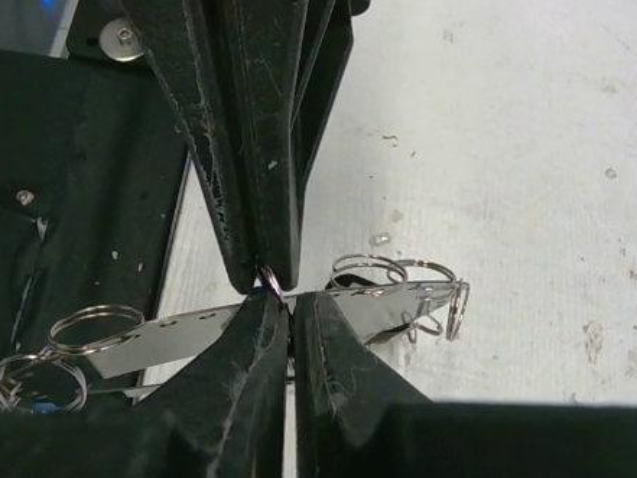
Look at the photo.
depth check: the surface at (x=305, y=234) vs the surface at (x=218, y=182), which is farther
Format: JSON Answer: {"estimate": "surface at (x=305, y=234)"}
Let me know the depth of the surface at (x=127, y=319). I need it in cm. Format: JSON Answer: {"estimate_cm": 31.3}
So which is further, the surface at (x=153, y=277) or the surface at (x=224, y=185)? Format: JSON Answer: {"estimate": "surface at (x=153, y=277)"}
